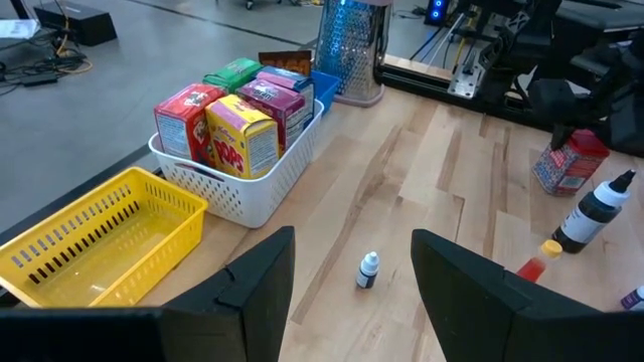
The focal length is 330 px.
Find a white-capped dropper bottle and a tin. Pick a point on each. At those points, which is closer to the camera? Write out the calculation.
White-capped dropper bottle: pixel (367, 270), depth ~ 32.4 cm
Tin: pixel (567, 165), depth ~ 45.7 cm
Compare the depths: 32.4 < 45.7
Closer: white-capped dropper bottle
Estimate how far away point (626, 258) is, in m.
0.402
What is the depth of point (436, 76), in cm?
73.1
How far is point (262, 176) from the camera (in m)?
0.350
